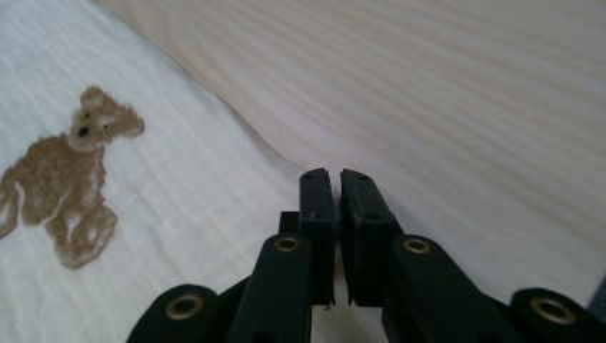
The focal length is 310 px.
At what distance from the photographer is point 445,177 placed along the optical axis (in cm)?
12.1

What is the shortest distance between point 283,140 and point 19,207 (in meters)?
0.120

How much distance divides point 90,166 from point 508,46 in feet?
0.668

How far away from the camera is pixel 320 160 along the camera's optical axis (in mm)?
130

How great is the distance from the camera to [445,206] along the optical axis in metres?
0.116

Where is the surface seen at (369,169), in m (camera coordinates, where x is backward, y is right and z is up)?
(-0.126, 0.027, 0.001)

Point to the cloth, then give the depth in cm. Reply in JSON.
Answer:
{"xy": [142, 215], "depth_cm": 12.8}

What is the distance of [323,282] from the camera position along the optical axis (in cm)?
7.5

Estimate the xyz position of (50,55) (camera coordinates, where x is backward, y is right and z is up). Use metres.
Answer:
(-0.178, -0.146, 0.067)

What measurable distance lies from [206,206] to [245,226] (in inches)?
0.75

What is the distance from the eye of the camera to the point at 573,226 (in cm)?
10.8

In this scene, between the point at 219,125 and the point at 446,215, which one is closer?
the point at 446,215

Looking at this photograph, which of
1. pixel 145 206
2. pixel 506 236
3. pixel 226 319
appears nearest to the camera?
pixel 226 319

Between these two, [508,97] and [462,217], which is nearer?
[462,217]

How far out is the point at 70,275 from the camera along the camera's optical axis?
120mm

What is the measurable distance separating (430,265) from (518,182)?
0.080 m

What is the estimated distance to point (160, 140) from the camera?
0.471 feet

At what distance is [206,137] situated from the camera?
0.464 ft
